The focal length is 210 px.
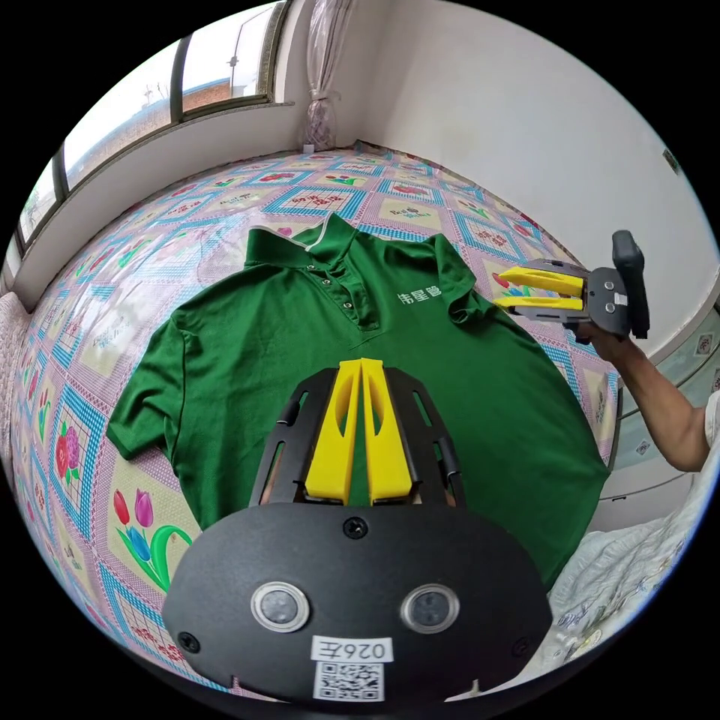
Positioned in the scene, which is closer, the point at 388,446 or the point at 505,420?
the point at 388,446

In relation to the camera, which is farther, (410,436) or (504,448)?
(504,448)

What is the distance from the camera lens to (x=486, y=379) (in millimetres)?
268

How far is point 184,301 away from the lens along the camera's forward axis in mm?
269

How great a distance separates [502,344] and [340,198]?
579 millimetres

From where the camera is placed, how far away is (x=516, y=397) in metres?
0.261

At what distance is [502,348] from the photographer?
0.301m

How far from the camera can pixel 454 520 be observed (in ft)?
0.153

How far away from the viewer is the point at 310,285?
304 mm

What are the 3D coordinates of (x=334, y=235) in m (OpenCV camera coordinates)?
(-0.052, -0.248, 0.350)

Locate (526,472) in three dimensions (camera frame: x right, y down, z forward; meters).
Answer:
(0.223, 0.142, 0.212)

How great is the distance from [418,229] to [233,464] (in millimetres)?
585

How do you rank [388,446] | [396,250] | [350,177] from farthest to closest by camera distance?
[350,177] → [396,250] → [388,446]

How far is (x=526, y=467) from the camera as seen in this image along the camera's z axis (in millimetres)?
215

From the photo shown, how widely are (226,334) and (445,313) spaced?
1.057ft

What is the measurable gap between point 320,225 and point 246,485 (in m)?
0.459

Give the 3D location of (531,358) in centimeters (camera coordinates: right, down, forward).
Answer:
(30.0, -1.6, 30.2)

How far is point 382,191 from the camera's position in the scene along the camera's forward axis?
56.8cm

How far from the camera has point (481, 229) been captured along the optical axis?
0.529 meters

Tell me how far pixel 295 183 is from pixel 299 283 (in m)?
0.590

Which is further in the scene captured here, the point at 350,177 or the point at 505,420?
the point at 350,177

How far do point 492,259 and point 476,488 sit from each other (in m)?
0.524

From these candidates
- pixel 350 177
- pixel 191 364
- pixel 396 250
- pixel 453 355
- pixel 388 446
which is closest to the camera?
pixel 388 446
